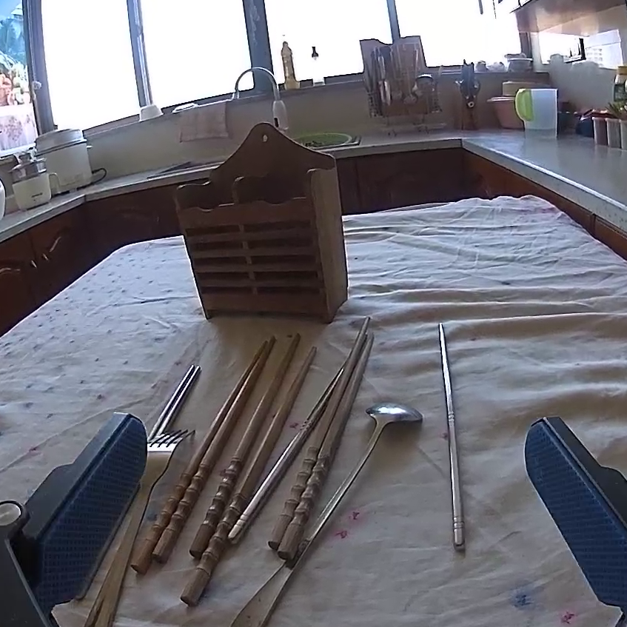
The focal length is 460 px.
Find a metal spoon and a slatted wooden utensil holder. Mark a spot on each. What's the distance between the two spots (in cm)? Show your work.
Metal spoon: pixel (251, 620), depth ≈ 15.5 cm
Slatted wooden utensil holder: pixel (263, 233), depth ≈ 40.8 cm
Offset across the image ≈ 19.3 cm
Depth offset = 40.8 − 15.5 = 25.3 cm
Total distance = √(offset across the image² + depth offset²) = √(19.3² + 25.3²) = 31.8 cm
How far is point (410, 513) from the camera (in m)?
0.206
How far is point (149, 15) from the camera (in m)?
1.984
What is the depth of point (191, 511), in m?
0.222
